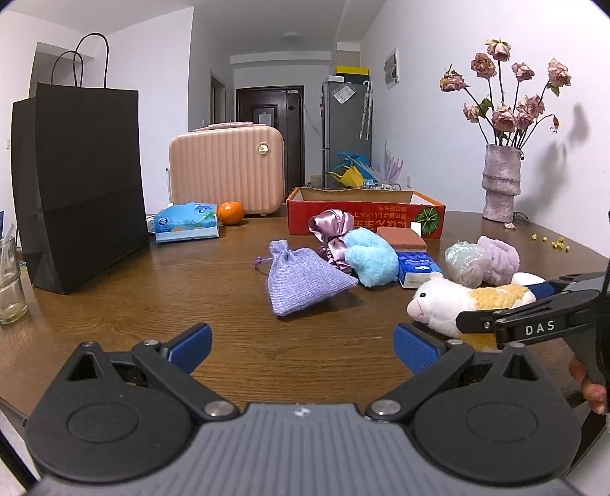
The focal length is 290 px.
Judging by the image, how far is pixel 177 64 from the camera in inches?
88.93

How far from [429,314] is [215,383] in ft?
0.65

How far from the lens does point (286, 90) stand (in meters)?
4.34

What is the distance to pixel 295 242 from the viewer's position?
1.747 feet

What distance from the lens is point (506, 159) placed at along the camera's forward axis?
2.148ft

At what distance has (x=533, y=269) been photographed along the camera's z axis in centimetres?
39.5

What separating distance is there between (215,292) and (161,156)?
2.87 metres

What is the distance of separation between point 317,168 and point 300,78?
1.64 m

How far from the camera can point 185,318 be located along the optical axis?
0.947ft

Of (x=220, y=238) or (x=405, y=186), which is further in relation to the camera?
(x=405, y=186)

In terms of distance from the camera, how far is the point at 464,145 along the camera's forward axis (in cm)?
122.4

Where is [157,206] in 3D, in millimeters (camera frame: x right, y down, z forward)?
(-1596, -529, 2802)

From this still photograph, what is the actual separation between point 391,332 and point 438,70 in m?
1.76

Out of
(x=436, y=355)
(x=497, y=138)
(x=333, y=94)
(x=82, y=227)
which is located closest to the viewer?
(x=436, y=355)

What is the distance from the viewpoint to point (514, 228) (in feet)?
2.16

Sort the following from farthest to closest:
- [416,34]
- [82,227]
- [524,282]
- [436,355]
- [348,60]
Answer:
[348,60] → [416,34] → [82,227] → [524,282] → [436,355]

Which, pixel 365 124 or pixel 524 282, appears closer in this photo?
pixel 524 282

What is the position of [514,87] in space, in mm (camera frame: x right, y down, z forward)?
(823, -654, 734)

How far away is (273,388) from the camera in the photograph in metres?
0.20

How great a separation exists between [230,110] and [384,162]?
290.2 cm

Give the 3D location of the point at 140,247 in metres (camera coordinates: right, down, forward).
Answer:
(-0.331, -0.016, 0.510)

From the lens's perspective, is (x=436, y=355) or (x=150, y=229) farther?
(x=150, y=229)

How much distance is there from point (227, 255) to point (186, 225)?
135 mm
